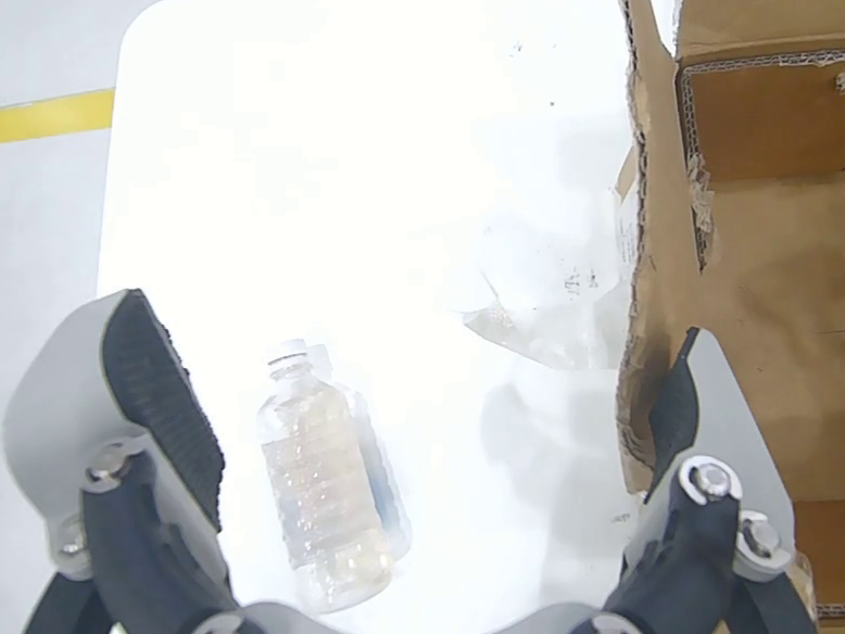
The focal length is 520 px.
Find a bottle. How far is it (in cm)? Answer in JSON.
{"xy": [338, 547], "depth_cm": 36.1}
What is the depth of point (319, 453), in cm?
36.6
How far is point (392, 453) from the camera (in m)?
0.39
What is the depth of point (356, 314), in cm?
40.6
